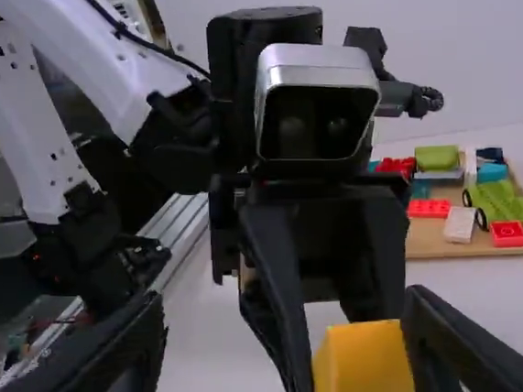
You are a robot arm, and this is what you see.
Which side edge, right or left, could the yellow block at column 361, row 357 reach with the shorter sideways trip?
a. left
b. right
Answer: b.
If every pixel's y is replaced by the image height minus y, which side of the dark wheel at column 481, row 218 does the yellow block at column 361, row 357 land on, right or left?
a. right
b. left
Answer: b.
If the robot kept only the right half of the image, would the part of the wooden tray at column 424, row 245 still be visible?
a. yes
b. no
Answer: a.
